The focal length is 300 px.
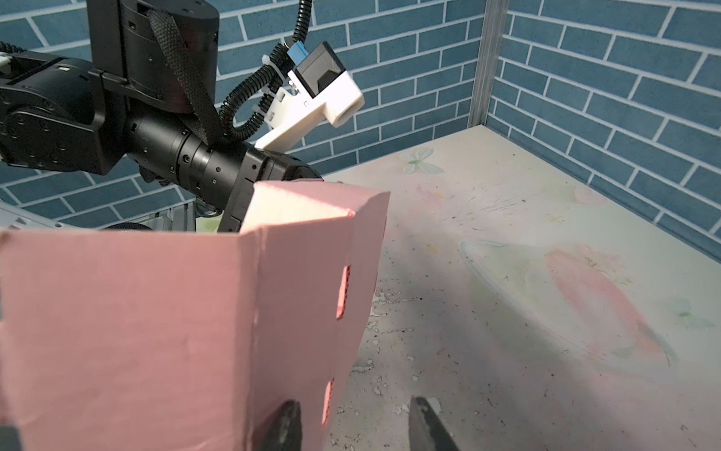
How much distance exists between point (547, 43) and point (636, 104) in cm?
20.4

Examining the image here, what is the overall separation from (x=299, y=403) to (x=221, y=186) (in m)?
0.18

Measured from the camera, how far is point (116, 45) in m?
0.19

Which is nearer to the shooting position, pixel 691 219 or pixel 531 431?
pixel 531 431

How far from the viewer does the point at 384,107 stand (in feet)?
2.39

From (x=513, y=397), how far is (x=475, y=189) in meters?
0.37

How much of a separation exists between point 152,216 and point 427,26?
691 mm

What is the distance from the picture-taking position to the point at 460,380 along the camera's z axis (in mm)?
354

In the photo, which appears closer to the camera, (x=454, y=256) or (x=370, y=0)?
(x=454, y=256)

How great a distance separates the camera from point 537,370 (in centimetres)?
35.7

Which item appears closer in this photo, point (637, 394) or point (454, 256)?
point (637, 394)

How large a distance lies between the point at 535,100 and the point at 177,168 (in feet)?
2.37

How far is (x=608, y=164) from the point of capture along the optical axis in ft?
1.91

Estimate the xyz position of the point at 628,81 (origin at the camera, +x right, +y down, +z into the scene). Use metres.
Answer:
(0.432, -0.218, 0.521)

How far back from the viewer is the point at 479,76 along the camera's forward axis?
77.5 cm

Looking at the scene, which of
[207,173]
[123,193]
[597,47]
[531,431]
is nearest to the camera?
[207,173]

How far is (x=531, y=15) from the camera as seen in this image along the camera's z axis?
64.3cm

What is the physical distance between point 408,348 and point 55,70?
16.21 inches

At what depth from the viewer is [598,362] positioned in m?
0.36

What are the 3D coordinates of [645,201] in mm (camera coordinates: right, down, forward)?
(486, -38, 543)

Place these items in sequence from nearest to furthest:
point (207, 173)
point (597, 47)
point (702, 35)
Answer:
point (207, 173)
point (702, 35)
point (597, 47)

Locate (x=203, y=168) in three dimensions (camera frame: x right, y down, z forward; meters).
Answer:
(-0.120, -0.040, 0.230)

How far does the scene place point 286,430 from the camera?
7.7 centimetres
